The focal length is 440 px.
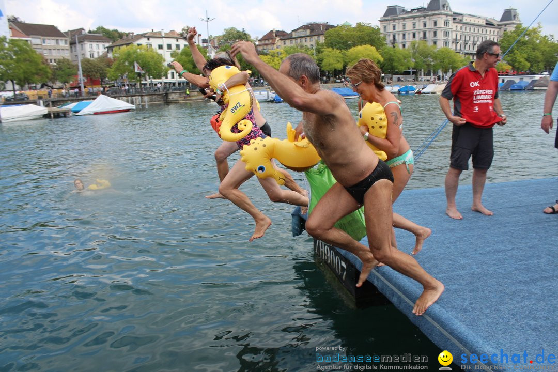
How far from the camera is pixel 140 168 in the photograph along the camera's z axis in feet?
54.3

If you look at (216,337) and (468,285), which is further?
(216,337)

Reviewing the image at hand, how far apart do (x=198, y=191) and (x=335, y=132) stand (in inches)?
365

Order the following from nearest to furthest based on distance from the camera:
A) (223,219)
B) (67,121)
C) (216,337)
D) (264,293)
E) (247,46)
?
(247,46) < (216,337) < (264,293) < (223,219) < (67,121)

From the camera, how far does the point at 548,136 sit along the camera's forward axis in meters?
22.2

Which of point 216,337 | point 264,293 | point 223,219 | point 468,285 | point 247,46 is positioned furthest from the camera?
point 223,219

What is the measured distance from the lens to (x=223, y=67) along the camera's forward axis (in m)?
6.68

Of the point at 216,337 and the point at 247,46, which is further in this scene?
the point at 216,337

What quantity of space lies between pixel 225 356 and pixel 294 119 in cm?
3385

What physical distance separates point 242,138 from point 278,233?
9.23ft

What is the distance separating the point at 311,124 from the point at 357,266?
2.31 m

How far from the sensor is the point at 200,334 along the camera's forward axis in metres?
5.48

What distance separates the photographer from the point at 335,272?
659 cm

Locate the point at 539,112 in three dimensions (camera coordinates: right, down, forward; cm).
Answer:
(2176, -615, 3638)

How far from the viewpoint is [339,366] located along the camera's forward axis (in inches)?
188

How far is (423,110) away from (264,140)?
39.0 metres

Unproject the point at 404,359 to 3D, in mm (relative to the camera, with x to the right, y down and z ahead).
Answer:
(1362, 1890, 4738)

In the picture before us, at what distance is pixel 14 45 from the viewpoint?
71.2 metres

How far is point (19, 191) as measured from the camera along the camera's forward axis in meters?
13.7

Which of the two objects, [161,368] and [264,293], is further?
[264,293]

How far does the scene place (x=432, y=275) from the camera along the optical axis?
15.5 feet

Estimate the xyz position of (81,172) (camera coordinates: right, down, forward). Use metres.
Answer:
(-7.40, -0.49, 16.31)

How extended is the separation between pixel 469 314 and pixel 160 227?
7015 millimetres
